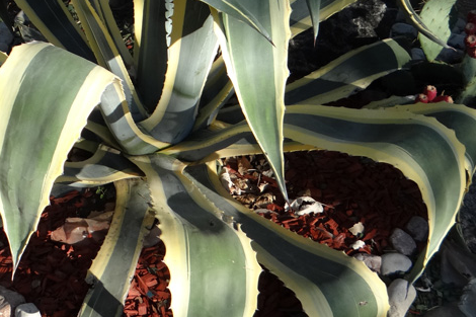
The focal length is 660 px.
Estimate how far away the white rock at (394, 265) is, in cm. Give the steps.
Endpoints: (381, 264), (412, 264)
True span ≈ 8.2 cm
Apparent span = 412 − 381 = 31 px
Depth = focal length × true span / apparent span = 660 × 8.2 / 31 = 174.6 cm
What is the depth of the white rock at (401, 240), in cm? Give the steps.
Endpoints: (391, 234), (415, 250)
True span ≈ 7.9 cm
Apparent span = √((415 − 391)² + (250 − 234)²) = 29 px
Depth = focal length × true span / apparent span = 660 × 7.9 / 29 = 179.8 cm
